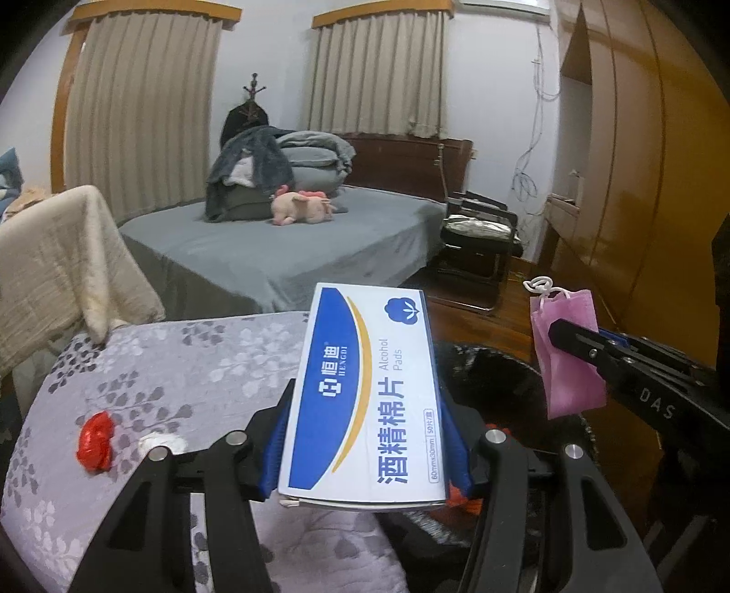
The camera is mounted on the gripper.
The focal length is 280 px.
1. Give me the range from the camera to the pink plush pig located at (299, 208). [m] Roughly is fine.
Depth: 1.22 m.
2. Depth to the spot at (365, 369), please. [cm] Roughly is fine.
The depth is 11 cm.
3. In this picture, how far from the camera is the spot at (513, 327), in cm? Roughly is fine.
The spot at (513, 327) sits about 147 cm away.
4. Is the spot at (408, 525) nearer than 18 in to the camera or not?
yes
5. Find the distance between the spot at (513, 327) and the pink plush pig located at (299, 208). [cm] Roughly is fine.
It's about 132 cm.
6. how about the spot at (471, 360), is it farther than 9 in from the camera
yes
